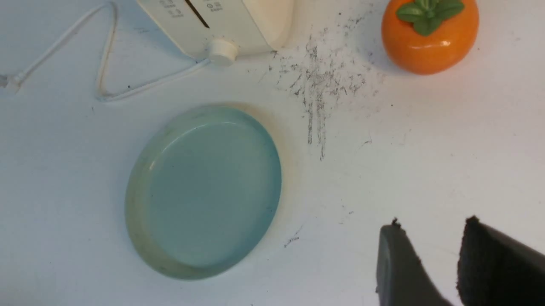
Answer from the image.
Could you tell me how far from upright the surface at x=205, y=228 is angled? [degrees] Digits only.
89
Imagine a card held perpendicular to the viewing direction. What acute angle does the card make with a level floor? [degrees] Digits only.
30
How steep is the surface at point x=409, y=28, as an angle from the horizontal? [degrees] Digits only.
9
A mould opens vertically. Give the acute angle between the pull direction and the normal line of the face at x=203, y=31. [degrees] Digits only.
88
